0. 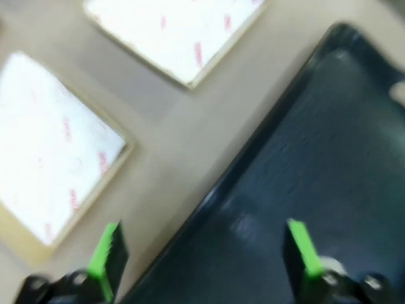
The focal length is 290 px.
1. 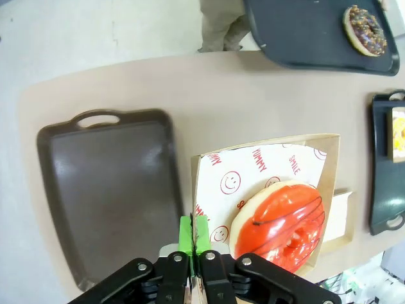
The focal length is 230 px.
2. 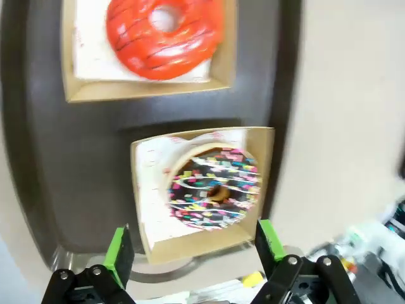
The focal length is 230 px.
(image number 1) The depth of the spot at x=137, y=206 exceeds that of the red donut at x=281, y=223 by 293mm.
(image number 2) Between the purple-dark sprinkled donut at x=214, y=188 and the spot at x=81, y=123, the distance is 146mm.
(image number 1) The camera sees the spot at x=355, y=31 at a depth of 314mm.
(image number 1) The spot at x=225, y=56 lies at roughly 442mm from the camera.
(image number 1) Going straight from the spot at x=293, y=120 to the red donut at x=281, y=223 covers 373mm.
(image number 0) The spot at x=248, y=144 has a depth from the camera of 234mm.
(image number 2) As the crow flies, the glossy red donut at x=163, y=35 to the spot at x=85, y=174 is 155mm.
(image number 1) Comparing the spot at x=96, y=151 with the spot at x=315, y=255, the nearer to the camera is the spot at x=315, y=255.
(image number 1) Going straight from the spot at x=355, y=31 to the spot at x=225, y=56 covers 263mm.
